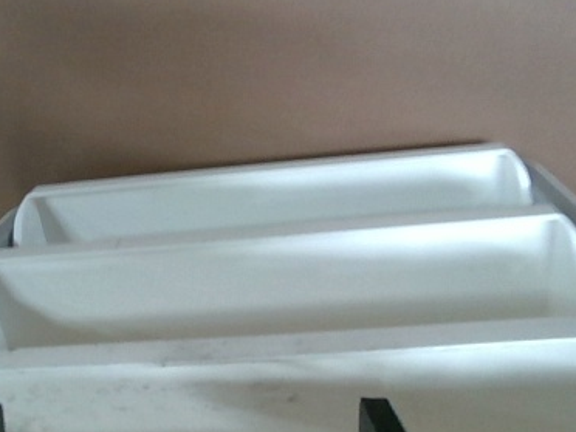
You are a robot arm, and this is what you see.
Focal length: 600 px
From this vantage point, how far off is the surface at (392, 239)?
It's roughly 24.6 centimetres from the lens.
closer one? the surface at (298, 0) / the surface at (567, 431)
The surface at (567, 431) sits closer.
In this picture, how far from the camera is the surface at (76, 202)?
Roughly 31.3 centimetres.
